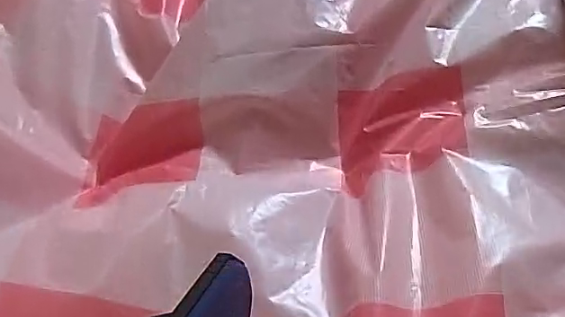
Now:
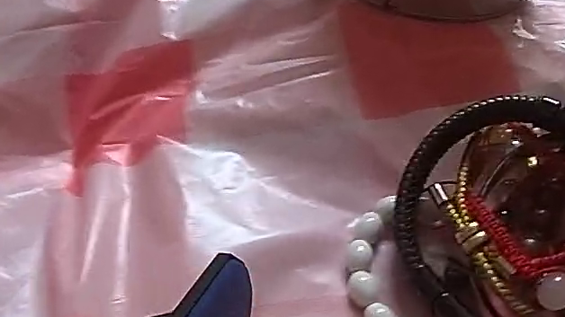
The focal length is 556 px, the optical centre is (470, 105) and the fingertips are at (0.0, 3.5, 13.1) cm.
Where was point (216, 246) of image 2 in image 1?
[505, 245]
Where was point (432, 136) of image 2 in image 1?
out of view
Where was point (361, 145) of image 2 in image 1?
out of view
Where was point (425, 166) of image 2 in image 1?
out of view
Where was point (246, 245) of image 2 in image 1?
[527, 246]
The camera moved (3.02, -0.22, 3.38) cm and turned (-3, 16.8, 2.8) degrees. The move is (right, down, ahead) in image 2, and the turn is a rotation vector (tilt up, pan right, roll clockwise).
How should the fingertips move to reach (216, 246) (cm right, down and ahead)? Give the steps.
Same point in image 1: (505, 245)
Lens distortion: too large to triangulate
Depth ≈ 13.4 cm
Right of the camera ≈ -6.8 cm
Down from the camera ≈ 3.8 cm
From the fingertips = (right, down, depth) − fingertips = (-6.8, 3.8, 13.4) − (0.0, 3.5, 13.1) = (-6.8, 0.3, 0.3) cm
Would the fingertips close on that exact spot? no
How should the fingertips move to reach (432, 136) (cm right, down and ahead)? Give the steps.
Same point in image 1: out of view, so can't triangulate
Depth ≈ 16.4 cm
Right of the camera = (x − centre x) × depth ÷ focal length = (432 − 470) × 16.4 ÷ 556 = -1.1 cm
Down from the camera = (y − centre y) × depth ÷ focal length = (136 − 105) × 16.4 ÷ 556 = 0.9 cm
From the fingertips = (right, down, depth) − fingertips = (-1.1, 0.9, 16.4) − (0.0, 3.5, 13.1) = (-1.1, -2.6, 3.3) cm
Would the fingertips close on that exact spot? no
